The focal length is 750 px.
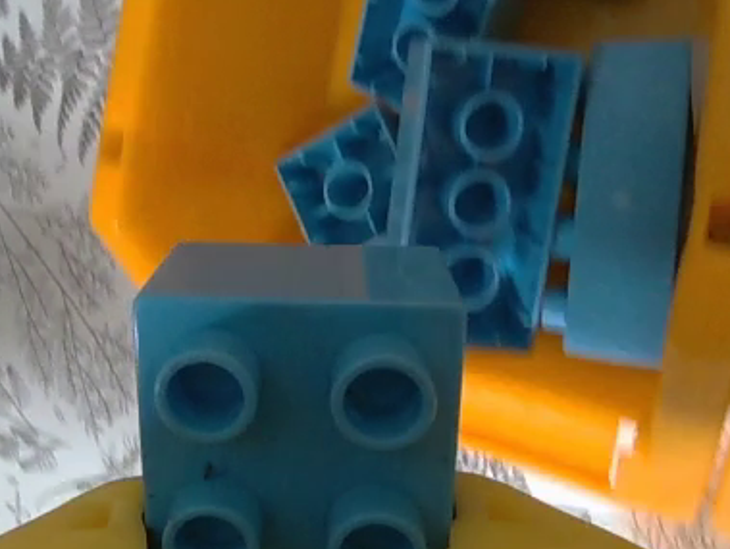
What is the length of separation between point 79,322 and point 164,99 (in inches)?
5.14

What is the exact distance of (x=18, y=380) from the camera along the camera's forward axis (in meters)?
0.271

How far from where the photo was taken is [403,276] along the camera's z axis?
7.8cm

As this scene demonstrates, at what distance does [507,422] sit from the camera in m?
0.157

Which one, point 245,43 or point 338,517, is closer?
point 338,517

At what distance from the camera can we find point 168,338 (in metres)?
0.069

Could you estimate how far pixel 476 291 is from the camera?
0.162 m

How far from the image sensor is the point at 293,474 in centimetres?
7.4

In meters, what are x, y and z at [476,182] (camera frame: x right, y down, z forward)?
(0.023, -0.019, 0.158)

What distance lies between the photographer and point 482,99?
150mm

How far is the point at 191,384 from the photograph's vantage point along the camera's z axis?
0.072m

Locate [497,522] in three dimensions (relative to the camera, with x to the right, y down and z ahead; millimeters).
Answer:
(14, 26, 81)

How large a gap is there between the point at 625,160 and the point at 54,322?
7.89 inches

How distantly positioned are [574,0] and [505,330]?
0.277 feet

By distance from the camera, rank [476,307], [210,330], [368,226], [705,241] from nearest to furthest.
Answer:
[210,330]
[705,241]
[476,307]
[368,226]

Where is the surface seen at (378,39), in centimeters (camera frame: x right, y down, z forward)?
(0.3, -5.7, 18.0)

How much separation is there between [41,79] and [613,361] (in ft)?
0.719

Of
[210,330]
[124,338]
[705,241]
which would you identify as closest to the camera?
[210,330]

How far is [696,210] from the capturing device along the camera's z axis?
10.9 cm

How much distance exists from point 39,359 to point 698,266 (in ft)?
0.755

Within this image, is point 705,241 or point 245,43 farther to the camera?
point 245,43

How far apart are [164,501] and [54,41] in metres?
0.235

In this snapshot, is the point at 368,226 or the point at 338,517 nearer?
the point at 338,517
